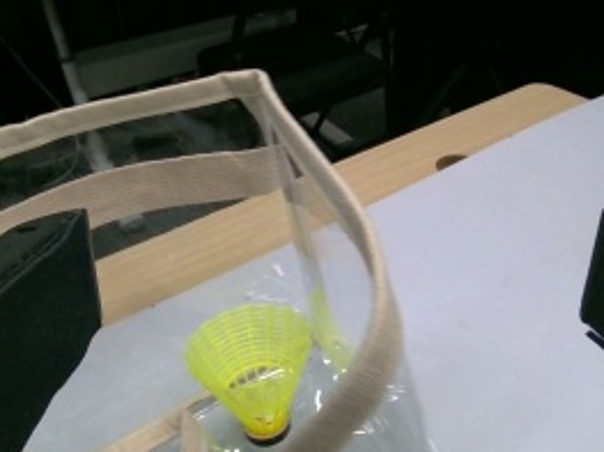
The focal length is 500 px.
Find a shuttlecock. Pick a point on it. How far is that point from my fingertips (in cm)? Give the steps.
Where the fingertips would meet: pixel (349, 233), depth ≈ 11.2 cm
Shuttlecock: pixel (249, 345), depth ≈ 27.1 cm
Ahead = object depth - fingertip depth = 27.1 - 11.2 = 15.9 cm
Right of the fingertips ≈ -4.0 cm
Down from the fingertips ≈ 6.4 cm
Total distance = √(ahead² + right² + down²) = √(15.9² + (-4.0)² + 6.4²) = 17.6 cm
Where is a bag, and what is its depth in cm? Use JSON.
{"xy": [239, 258], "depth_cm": 42.4}
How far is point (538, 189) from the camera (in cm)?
46.4
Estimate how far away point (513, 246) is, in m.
0.407
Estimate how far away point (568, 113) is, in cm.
57.2
